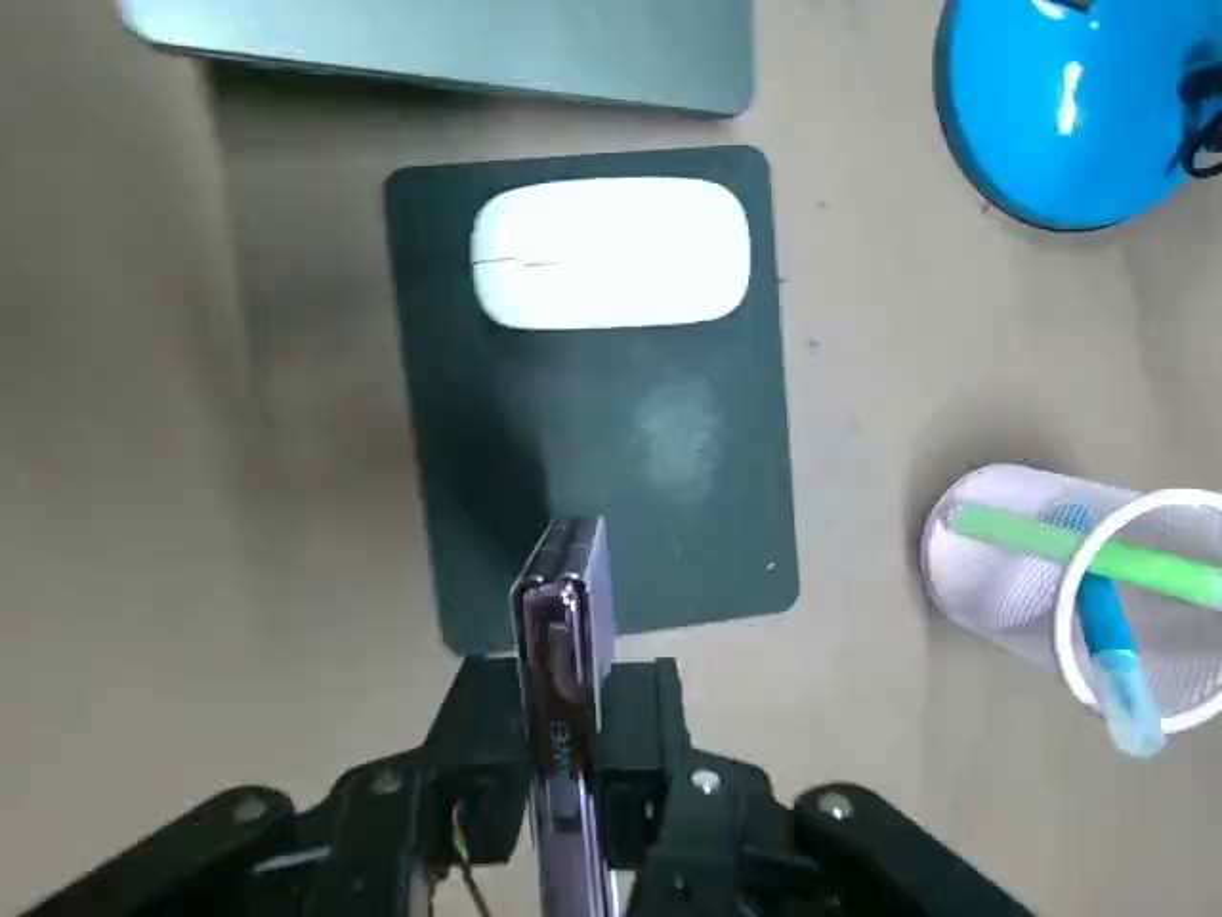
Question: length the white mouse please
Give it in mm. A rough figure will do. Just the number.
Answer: 114

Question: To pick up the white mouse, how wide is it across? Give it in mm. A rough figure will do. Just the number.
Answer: 58

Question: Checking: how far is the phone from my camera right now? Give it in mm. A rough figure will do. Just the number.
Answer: 120

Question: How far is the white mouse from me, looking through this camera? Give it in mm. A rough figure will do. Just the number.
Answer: 289

